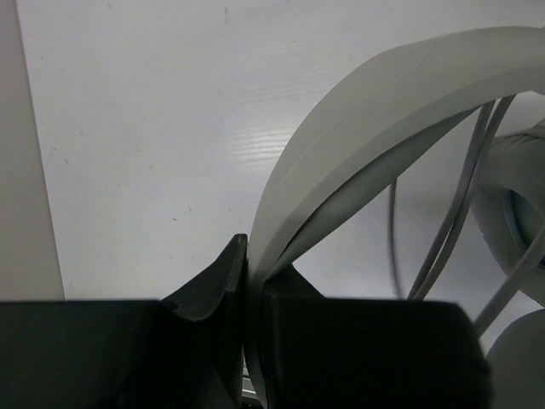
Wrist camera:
Input: I need to know: is the spot at pixel (x=141, y=296) nearer the camera than the spot at pixel (x=385, y=219) is? (Y/N)
Output: N
Input: Is the spot at pixel (x=266, y=113) set back farther from the camera than the spot at pixel (x=47, y=149)? (Y/N)
Output: N
Input: Work out how far the spot at pixel (x=163, y=197) is from the camera's viewpoint. Use m. A rough figure will do.
Output: Estimated at 0.40 meters.
Input: How long would a straight line from the spot at pixel (x=163, y=197) to the spot at pixel (x=266, y=113) be, in m? A rough figure will do.
Output: Around 0.16 meters.
Input: What depth would a depth sensor at the camera report for the spot at pixel (x=93, y=192), in m? A rough figure will do.
Output: 0.44 meters.
